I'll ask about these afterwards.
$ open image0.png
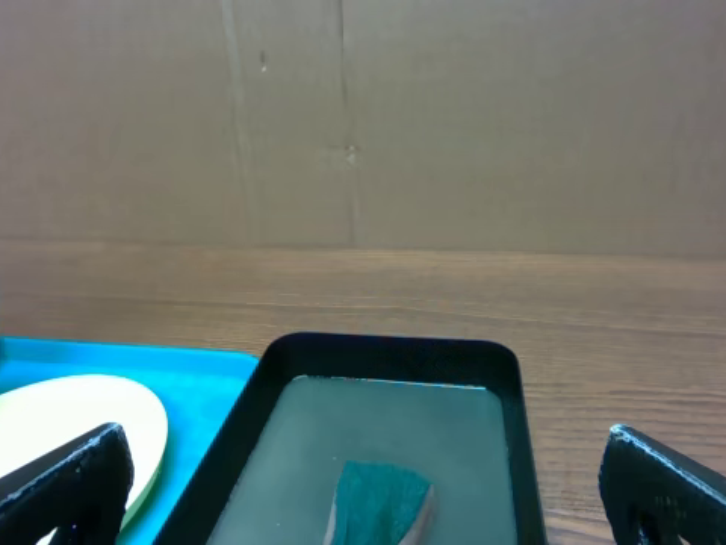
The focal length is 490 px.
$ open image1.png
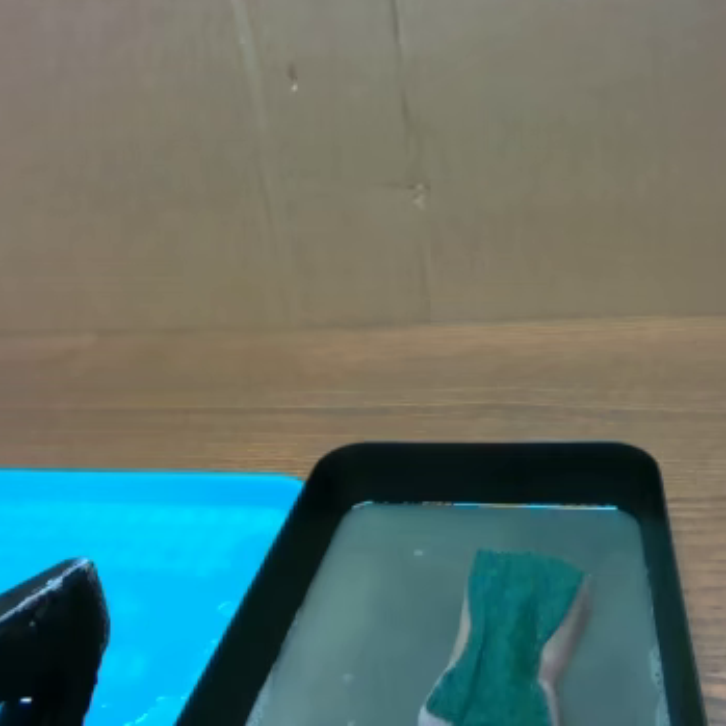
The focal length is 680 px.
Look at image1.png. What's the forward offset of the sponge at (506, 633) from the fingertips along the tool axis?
The sponge at (506, 633) is 13.5cm ahead.

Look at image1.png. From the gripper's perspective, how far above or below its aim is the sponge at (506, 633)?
Estimate: 15.3cm down.

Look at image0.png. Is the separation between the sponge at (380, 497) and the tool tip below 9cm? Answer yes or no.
no

